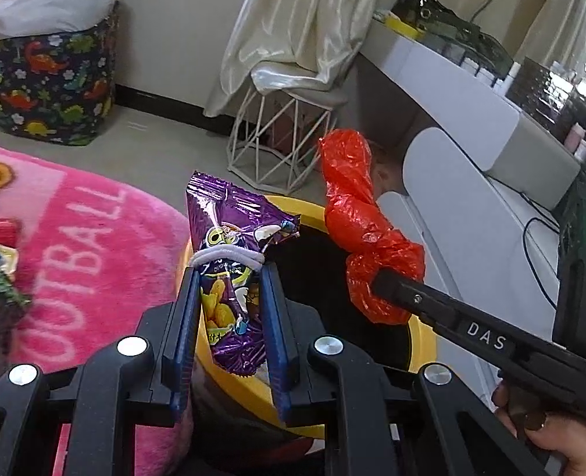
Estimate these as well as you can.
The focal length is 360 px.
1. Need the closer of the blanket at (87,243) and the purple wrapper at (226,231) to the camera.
The purple wrapper.
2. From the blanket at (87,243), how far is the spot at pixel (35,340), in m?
0.11 metres.
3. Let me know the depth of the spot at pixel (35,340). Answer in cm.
20 centimetres.
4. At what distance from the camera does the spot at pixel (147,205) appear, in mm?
359 millimetres.
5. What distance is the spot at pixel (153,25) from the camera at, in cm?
114 centimetres.
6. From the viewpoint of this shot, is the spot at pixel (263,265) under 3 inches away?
No.
